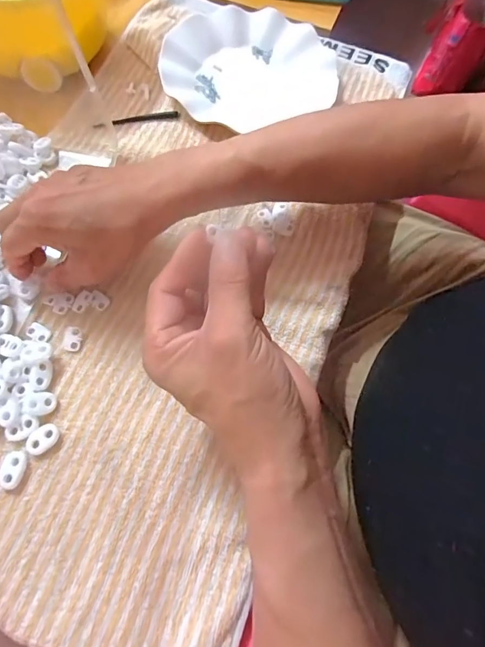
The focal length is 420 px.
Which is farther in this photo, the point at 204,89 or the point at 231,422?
the point at 204,89

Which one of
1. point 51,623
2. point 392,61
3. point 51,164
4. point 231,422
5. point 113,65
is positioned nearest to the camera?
point 231,422

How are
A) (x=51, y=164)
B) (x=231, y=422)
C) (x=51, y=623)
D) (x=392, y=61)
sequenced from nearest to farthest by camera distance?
(x=231, y=422), (x=51, y=623), (x=51, y=164), (x=392, y=61)

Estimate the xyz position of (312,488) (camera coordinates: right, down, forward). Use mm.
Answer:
(32, 79, 233)

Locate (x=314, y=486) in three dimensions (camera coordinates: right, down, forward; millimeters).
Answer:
(34, 79, 235)

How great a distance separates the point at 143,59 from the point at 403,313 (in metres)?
0.388

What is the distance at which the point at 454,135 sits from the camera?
0.300m

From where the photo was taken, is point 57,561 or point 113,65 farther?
point 113,65

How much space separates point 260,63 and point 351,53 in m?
0.113

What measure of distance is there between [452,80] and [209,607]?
4.463 feet

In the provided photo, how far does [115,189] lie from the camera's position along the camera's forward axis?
26.5 centimetres

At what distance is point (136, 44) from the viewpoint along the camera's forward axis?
0.424m

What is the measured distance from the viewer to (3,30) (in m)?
0.322

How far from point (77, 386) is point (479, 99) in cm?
35.7

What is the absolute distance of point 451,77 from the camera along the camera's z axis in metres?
1.141

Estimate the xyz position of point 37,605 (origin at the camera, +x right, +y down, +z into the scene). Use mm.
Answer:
(-125, 165, 271)

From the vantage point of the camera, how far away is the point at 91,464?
29.8 centimetres

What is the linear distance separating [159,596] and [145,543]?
2.9 cm

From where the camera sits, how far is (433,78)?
3.749 feet

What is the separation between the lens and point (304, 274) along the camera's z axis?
14.20 inches

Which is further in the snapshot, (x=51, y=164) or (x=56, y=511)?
(x=51, y=164)

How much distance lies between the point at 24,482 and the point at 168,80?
0.374 metres

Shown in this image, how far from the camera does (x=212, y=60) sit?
16.85 inches
